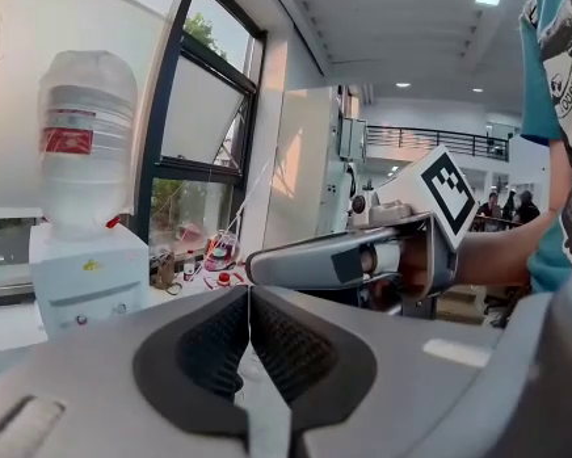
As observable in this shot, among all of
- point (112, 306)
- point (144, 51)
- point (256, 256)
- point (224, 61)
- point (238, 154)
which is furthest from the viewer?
point (238, 154)

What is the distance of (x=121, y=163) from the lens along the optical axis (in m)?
0.373

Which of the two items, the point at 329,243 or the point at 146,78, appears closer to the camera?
the point at 329,243

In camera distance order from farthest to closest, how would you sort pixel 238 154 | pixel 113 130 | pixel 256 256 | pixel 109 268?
1. pixel 238 154
2. pixel 109 268
3. pixel 113 130
4. pixel 256 256

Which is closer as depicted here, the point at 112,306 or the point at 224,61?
the point at 112,306

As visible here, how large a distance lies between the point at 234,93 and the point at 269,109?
33.6 centimetres

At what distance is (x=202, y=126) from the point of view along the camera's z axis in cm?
120.1

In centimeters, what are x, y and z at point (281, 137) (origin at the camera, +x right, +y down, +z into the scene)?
(-2.0, -73.9, 149.3)

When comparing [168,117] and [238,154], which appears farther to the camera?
[238,154]

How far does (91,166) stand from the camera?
29.0cm

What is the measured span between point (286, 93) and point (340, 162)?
840mm

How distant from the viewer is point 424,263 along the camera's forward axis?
0.462ft

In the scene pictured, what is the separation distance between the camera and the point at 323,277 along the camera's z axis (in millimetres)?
130

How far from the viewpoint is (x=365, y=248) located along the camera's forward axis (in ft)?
0.459

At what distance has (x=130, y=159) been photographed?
0.422m

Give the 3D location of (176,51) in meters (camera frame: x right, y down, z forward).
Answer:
(-0.586, -0.992, 0.726)

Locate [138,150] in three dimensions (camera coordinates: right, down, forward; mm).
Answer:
(-756, -390, 786)

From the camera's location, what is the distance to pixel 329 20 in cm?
142.7

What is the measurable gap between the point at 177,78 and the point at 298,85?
1.217 metres

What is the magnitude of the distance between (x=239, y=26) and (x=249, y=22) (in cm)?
11.0

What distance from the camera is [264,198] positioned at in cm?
162.9

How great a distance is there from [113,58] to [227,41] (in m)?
1.499

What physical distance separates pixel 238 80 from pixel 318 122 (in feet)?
2.396
